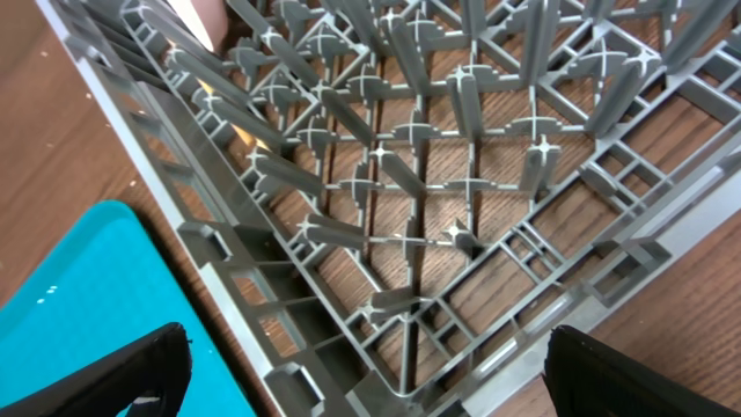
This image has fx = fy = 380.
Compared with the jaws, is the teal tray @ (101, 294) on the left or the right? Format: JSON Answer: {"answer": "left"}
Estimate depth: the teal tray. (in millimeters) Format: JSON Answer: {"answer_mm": 359}
